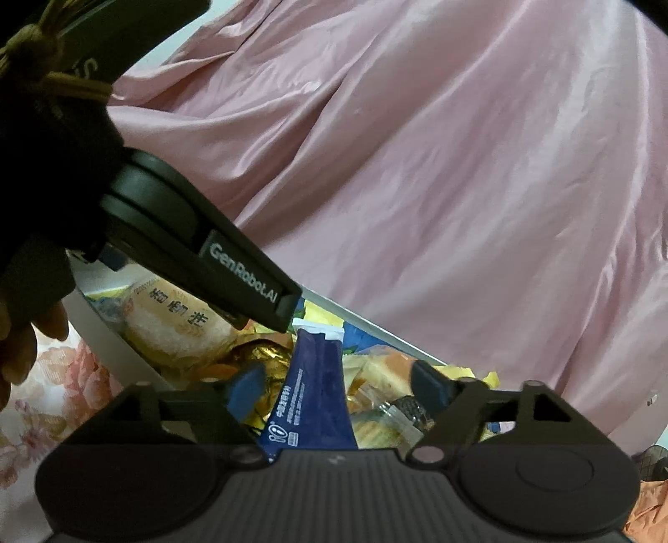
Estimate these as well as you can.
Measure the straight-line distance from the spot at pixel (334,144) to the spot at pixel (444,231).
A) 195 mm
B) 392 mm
A
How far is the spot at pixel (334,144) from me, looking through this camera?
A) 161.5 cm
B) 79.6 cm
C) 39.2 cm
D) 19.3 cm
C
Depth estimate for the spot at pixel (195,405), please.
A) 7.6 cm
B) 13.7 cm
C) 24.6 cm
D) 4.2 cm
A
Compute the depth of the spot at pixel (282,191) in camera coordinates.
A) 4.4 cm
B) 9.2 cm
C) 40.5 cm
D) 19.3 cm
C
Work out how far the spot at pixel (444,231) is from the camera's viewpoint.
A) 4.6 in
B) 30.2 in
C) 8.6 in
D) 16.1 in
D
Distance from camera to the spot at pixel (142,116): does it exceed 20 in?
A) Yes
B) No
B
